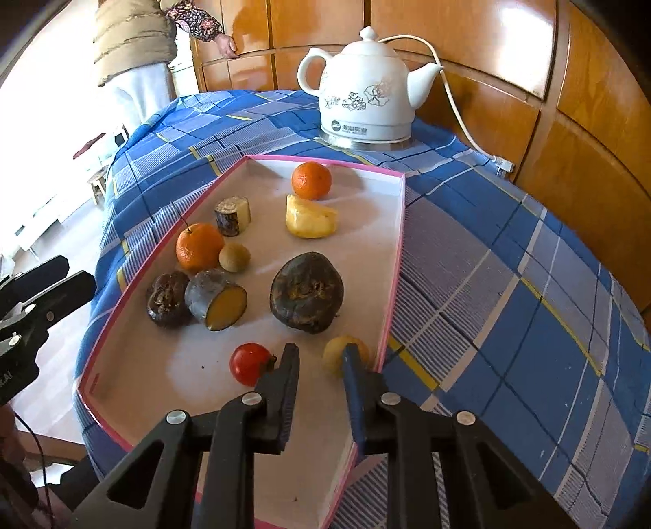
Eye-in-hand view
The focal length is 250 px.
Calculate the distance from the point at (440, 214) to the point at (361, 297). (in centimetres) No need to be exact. Approximately 14 cm
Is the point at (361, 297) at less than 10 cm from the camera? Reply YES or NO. NO
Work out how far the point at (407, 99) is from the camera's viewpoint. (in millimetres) Approximately 260 mm
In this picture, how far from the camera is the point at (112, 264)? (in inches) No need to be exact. Approximately 9 in
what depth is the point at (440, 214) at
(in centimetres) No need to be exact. Approximately 24 cm
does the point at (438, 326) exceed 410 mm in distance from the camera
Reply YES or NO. NO
